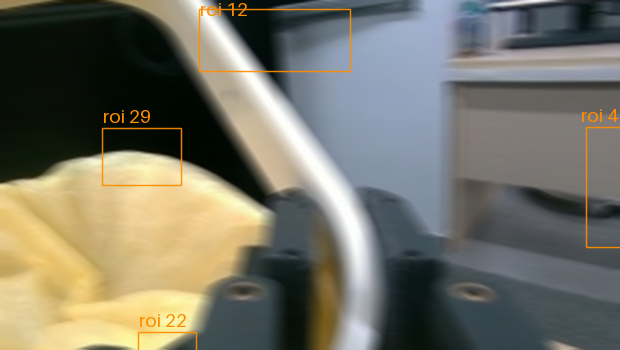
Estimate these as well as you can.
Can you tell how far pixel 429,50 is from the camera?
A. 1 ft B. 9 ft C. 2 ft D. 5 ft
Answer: D.
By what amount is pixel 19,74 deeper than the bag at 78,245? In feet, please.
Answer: 3 ft
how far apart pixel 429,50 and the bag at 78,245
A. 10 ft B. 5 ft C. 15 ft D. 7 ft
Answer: B.
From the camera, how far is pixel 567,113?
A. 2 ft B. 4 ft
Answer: B.
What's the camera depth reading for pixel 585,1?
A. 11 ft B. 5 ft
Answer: B.
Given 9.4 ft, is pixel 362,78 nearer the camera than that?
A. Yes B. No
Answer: A.
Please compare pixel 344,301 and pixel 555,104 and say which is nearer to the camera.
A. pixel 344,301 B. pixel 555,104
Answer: A.
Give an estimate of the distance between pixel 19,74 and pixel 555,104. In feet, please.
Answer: 5 ft
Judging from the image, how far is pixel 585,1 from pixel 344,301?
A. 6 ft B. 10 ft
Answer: A.
